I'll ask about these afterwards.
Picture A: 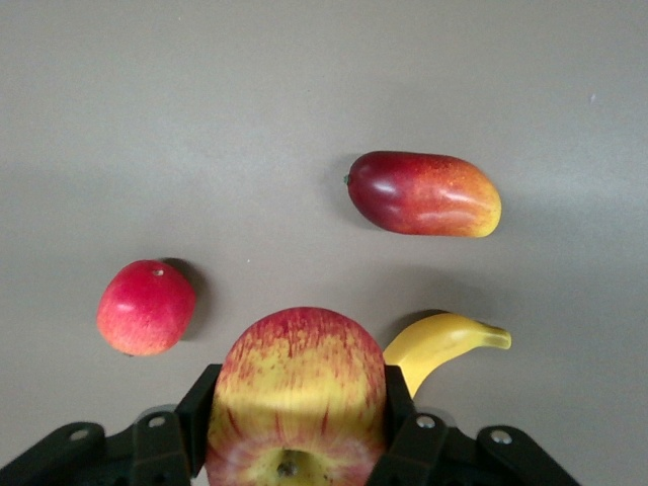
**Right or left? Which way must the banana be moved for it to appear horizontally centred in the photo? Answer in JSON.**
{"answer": "left"}

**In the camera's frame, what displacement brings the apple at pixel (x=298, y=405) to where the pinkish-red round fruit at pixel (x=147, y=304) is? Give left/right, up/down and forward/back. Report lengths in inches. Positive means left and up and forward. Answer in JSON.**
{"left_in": 5.2, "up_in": 0.1, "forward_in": 7.4}

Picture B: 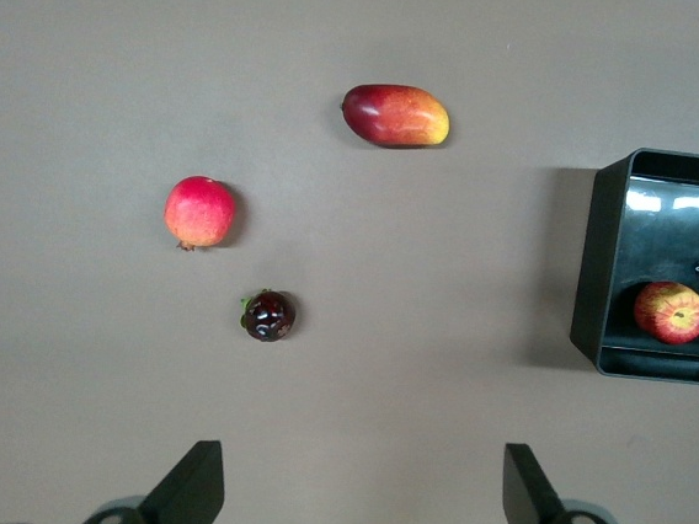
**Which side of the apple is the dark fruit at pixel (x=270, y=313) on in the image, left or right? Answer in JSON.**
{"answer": "left"}

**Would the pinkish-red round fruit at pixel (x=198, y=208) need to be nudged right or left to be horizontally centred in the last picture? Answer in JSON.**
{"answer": "right"}

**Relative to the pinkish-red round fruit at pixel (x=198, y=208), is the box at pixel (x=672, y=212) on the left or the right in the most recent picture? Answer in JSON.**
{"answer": "right"}

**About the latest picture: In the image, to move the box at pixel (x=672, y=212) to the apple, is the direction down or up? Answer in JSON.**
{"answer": "down"}

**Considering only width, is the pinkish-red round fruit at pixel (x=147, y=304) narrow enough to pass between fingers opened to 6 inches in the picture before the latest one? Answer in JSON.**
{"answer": true}

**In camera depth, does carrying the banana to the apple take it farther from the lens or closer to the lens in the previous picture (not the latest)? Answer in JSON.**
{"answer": "closer"}

